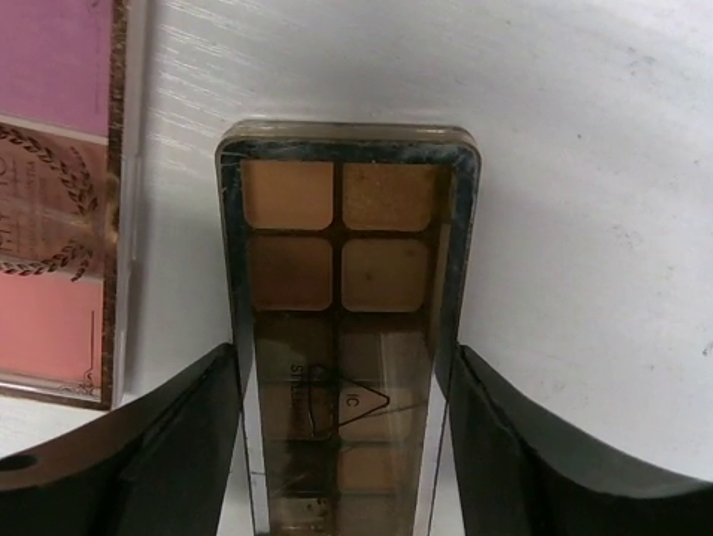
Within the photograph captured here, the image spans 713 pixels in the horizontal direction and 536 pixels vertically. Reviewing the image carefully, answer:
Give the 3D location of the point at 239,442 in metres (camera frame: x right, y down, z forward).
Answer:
(-0.033, 0.049, 0.162)

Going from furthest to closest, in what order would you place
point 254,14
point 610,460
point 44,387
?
point 44,387 → point 254,14 → point 610,460

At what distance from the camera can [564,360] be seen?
0.497 feet

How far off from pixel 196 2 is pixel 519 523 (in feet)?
0.34

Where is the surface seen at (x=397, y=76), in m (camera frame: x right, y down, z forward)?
(0.008, -0.038, 0.116)

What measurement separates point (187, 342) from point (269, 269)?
0.03m

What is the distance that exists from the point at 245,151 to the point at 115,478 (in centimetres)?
6.7

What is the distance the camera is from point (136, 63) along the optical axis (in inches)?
4.36

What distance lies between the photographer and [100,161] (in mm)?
117

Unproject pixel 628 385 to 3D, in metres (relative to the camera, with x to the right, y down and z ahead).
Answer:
(0.075, 0.032, 0.156)

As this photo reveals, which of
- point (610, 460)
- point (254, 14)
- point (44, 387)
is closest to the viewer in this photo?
point (610, 460)

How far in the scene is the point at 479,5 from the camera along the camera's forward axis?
0.11m

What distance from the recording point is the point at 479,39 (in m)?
0.11

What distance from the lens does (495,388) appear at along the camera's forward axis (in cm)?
11.0

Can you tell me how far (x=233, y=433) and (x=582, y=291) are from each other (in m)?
0.09

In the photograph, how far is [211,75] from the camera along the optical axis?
11.5 cm

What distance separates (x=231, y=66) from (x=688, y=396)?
145mm

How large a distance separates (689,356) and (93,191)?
0.15 meters

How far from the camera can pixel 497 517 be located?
0.09 meters

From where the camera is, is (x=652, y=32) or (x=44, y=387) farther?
(x=44, y=387)

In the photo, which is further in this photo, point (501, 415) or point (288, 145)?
point (288, 145)

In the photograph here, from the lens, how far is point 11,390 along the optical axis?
5.63 inches
